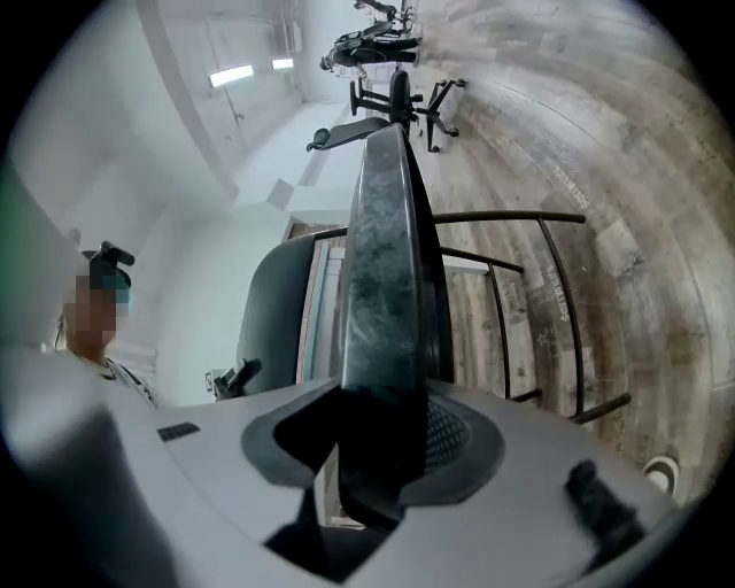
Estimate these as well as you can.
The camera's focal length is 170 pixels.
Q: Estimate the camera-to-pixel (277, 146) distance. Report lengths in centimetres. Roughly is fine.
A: ~260 cm
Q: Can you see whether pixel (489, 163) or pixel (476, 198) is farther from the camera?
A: pixel (476, 198)
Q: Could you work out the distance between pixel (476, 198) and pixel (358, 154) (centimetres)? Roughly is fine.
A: ~265 cm
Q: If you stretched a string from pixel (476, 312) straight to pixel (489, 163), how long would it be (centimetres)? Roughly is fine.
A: ~79 cm
